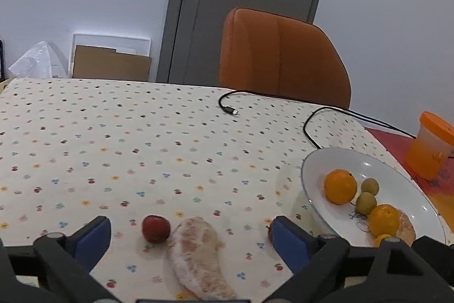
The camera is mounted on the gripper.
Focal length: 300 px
> Hey, how wide's the small red fruit located at (155, 228)?
a) 23 mm
b) 12 mm
a) 23 mm
> which one closer to camera, the white plate located at (397, 190) or the small red fruit located at (155, 228)?
a) the white plate
b) the small red fruit
b) the small red fruit
